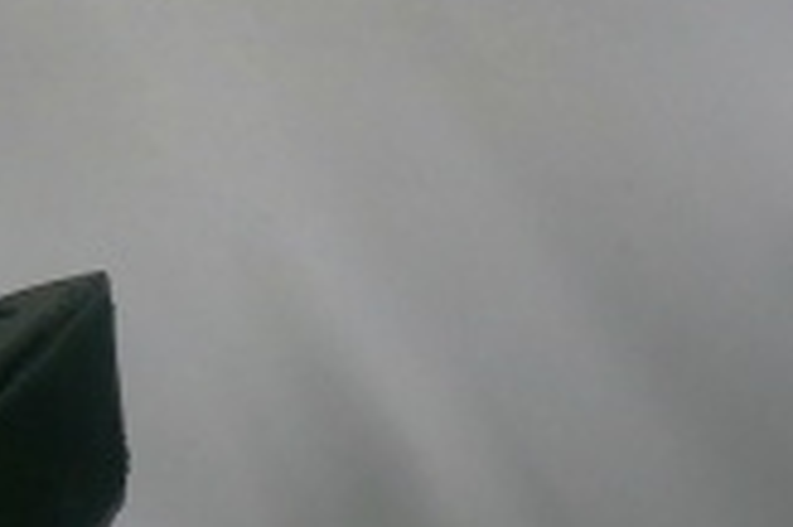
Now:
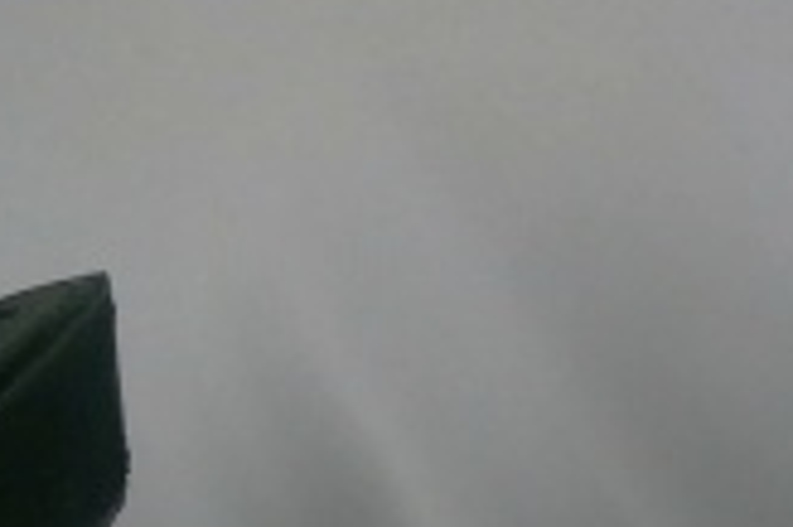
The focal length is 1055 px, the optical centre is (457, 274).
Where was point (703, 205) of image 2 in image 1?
[582, 246]
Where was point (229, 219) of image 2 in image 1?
[117, 251]
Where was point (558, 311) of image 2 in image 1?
[433, 354]
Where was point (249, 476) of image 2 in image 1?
[128, 517]
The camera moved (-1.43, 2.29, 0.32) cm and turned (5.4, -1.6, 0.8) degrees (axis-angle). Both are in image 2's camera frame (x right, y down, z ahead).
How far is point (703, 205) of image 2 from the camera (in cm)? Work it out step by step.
In image 1: (582, 246)
Lens distortion: small
Corrected for the turn = (582, 246) rotated by (-5.4, 1.6, -0.8) degrees = (613, 344)
Parallax in y = 344 - 205 = 139 px
Pixels from centre = 344 - 274 = 70 px
Depth = (focal length * move down - pixels from centre * move ahead) / parallax = (1055 * 2.29 - 70 * 0.32) / 139 = (2415.95 - 22.4) / 139 = 2393.55 / 139 = 17.2 cm
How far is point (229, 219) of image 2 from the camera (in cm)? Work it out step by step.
In image 1: (117, 251)
Lens distortion: small
Corrected for the turn = (117, 251) rotated by (-5.4, 1.6, -0.8) degrees = (149, 355)
Parallax in y = 355 - 219 = 136 px
Pixels from centre = 355 - 274 = 81 px
Depth = (focal length * move down - pixels from centre * move ahead) / parallax = (1055 * 2.29 - 81 * 0.32) / 136 = (2415.95 - 25.92) / 136 = 2390.03 / 136 = 17.6 cm
